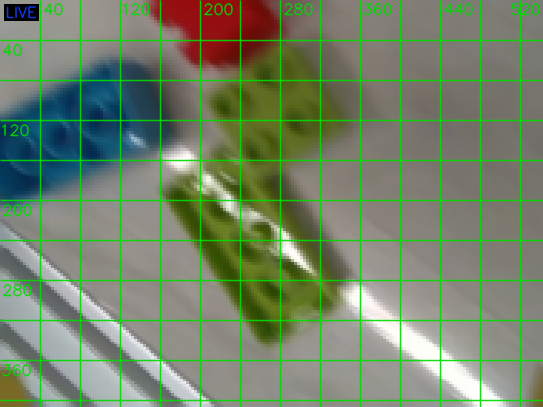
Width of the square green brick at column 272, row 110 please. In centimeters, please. Approx. 3.4 cm
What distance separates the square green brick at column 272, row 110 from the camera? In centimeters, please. Approx. 16.5 cm
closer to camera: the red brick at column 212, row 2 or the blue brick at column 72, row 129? The red brick
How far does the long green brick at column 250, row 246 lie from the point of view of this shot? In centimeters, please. Approx. 18.6 cm
